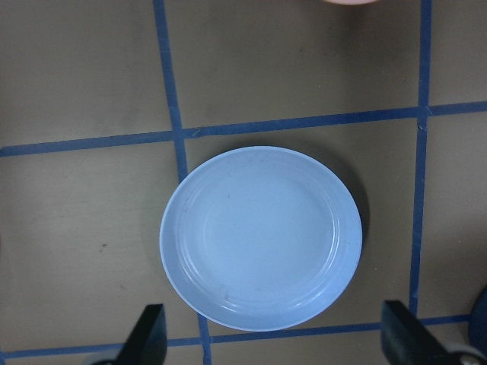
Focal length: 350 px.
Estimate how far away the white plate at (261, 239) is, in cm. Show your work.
Actual span ~ 20.0 cm
Opposite edges: (160, 238), (361, 238)
Apparent span = 361 - 160 = 201 px
Distance = focal length * actual span / apparent span = 350 * 20.0 / 201 = 34.8 cm
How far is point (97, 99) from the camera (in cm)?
33.8
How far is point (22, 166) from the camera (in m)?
0.355
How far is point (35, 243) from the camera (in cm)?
37.6
